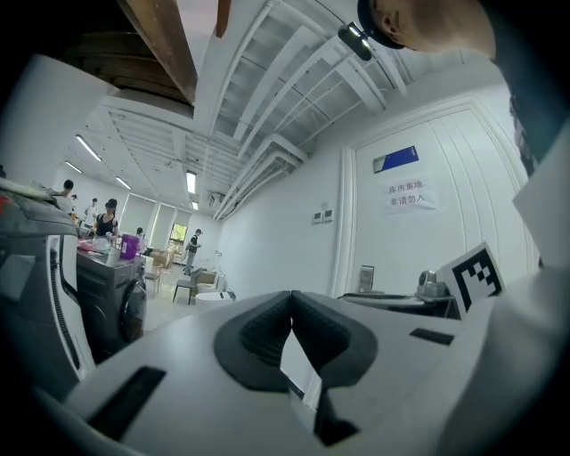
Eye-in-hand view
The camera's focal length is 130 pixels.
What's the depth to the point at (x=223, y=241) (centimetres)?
About 439.9 cm.
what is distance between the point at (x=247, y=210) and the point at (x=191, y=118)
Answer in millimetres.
About 2023 mm.
